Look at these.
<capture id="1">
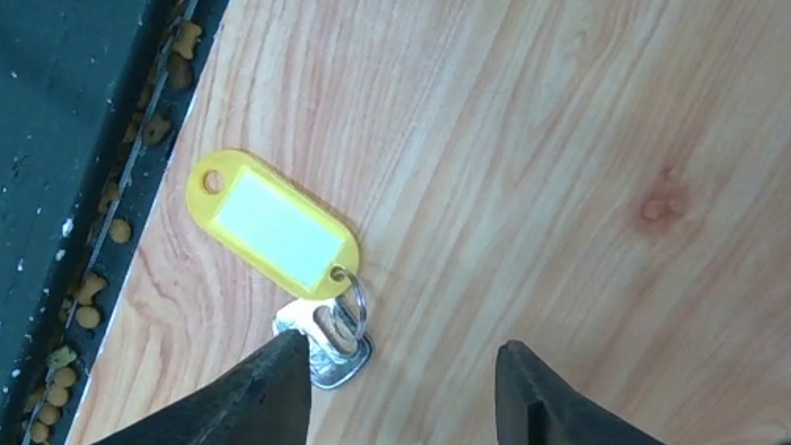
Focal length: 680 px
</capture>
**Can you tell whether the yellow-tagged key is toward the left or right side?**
Left.

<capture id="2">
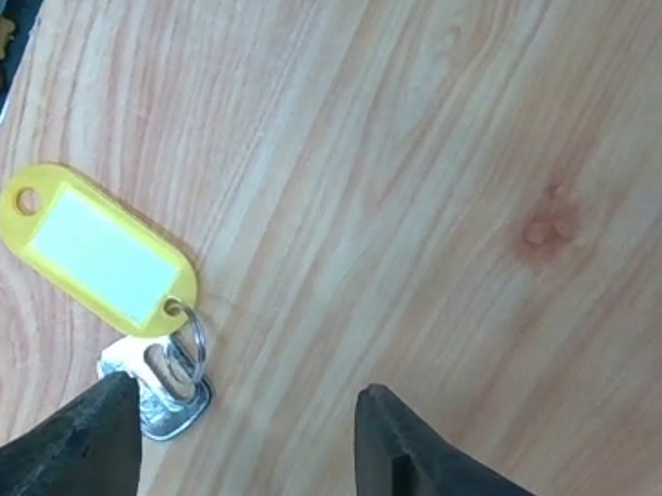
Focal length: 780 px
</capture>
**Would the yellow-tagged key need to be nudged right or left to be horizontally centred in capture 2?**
Right.

